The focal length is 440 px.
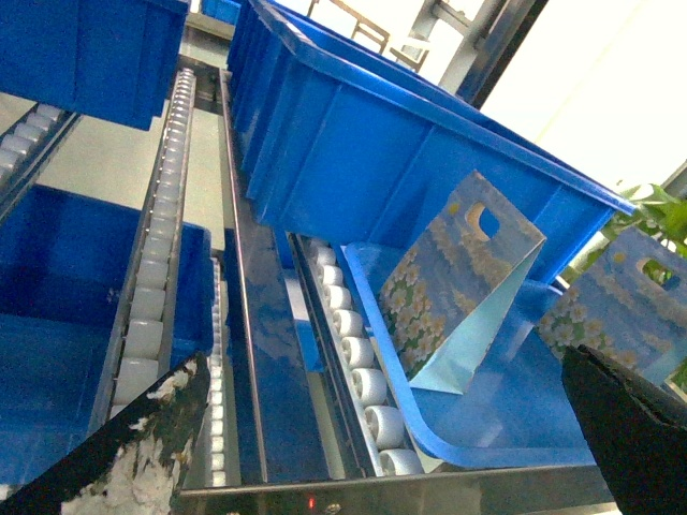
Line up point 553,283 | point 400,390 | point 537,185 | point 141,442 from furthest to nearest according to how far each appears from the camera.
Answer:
point 553,283
point 537,185
point 400,390
point 141,442

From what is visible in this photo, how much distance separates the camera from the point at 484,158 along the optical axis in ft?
1.478

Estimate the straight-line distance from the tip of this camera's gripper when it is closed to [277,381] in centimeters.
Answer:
19.3

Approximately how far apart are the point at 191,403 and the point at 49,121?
58.2cm

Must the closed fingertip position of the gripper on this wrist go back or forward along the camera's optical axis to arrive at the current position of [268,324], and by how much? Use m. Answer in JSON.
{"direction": "forward", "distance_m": 0.218}

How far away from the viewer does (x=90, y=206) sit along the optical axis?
783 mm

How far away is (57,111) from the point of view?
54.8cm

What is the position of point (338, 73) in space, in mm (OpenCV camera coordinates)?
(-12, -157, 352)

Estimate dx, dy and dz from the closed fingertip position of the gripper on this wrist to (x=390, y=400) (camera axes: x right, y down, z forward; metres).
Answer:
(0.020, 0.083, 0.240)

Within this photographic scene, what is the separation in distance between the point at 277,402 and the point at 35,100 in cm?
53.7

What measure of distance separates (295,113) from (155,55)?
0.296m

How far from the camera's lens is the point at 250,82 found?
56.5 cm

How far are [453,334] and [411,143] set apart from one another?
0.193m

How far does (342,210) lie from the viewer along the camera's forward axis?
44.7cm

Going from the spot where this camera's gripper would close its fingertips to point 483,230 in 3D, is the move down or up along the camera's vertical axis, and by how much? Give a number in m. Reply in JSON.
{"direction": "up", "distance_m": 0.053}

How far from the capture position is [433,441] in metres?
0.280

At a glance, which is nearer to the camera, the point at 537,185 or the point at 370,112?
the point at 370,112

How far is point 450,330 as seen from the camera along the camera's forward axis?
1.068ft

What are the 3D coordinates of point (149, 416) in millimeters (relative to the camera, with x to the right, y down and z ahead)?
(-36, 26, 75)

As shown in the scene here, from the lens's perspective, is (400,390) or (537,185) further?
(537,185)

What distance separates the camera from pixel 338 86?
0.365m

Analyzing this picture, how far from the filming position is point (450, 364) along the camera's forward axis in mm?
344

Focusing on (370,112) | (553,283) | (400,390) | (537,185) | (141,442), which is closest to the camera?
(141,442)

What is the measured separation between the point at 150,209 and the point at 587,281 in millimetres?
483

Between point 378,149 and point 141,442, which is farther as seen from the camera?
point 378,149

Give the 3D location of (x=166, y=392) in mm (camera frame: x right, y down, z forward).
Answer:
(-35, 24, 81)

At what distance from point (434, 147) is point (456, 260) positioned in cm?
13.6
